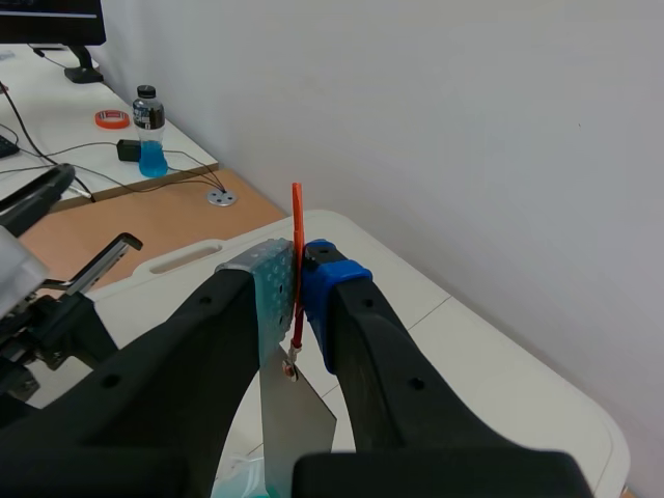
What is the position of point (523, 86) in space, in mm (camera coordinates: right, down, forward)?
(259, -223, 560)

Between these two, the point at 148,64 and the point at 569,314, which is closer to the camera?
the point at 569,314

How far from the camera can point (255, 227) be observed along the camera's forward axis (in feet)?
3.23

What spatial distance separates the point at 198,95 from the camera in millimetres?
1132

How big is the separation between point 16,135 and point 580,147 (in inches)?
50.73

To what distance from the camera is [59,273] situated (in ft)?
2.50

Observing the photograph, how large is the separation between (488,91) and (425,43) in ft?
0.42

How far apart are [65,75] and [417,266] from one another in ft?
4.54

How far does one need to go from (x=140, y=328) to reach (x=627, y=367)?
681 millimetres

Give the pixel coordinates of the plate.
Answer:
(293,421)

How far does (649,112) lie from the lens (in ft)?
1.57

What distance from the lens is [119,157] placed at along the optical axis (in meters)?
1.06

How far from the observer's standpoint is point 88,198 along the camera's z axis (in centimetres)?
93.3

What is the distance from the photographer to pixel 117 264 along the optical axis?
0.81 meters

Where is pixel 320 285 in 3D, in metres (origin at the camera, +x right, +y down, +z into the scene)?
(-0.005, 0.010, 0.107)

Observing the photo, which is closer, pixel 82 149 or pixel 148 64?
pixel 82 149

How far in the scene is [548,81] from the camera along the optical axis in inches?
21.16

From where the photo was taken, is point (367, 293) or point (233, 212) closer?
point (367, 293)
